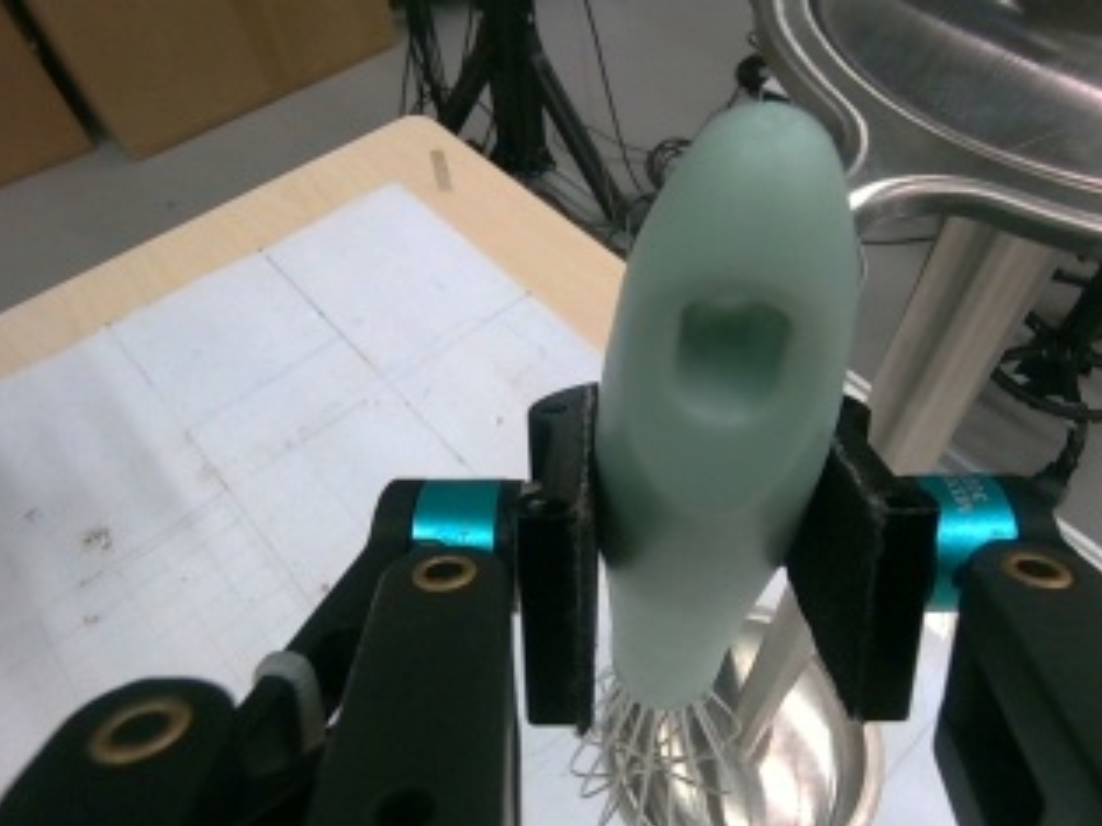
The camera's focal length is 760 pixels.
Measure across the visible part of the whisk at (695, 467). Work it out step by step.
Actual size ≈ 2.5 cm
Edges: (595, 447), (808, 490)
Apparent size = √((808 − 595)² + (490 − 447)²) = 217 px
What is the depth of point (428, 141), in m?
0.75
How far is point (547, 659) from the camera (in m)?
0.09
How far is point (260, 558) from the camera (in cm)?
47.2
